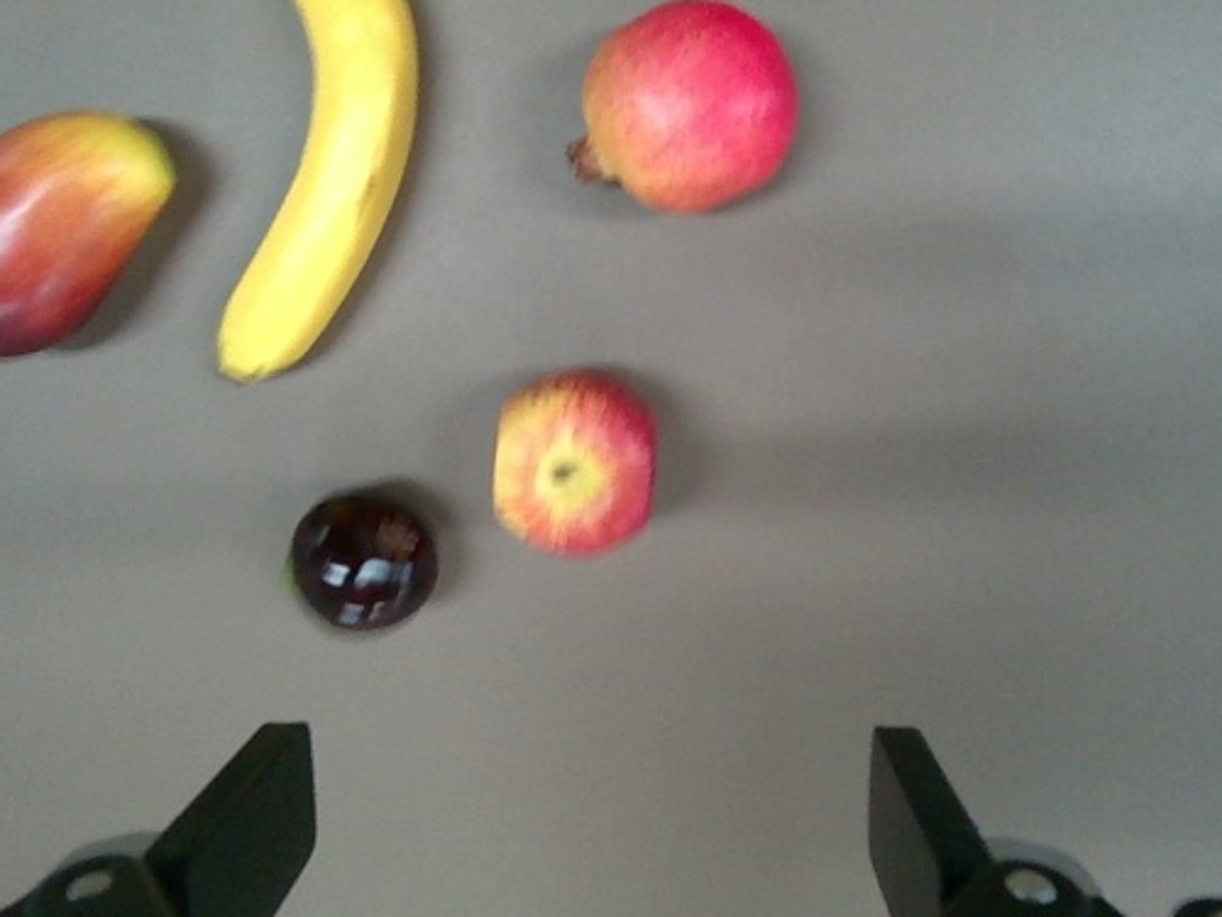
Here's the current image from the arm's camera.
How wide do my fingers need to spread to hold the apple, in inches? about 2.4 in
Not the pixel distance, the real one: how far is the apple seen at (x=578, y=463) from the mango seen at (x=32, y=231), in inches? about 8.7 in
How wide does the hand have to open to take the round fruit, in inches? about 3.1 in
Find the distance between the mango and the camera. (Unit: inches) about 13.8 in
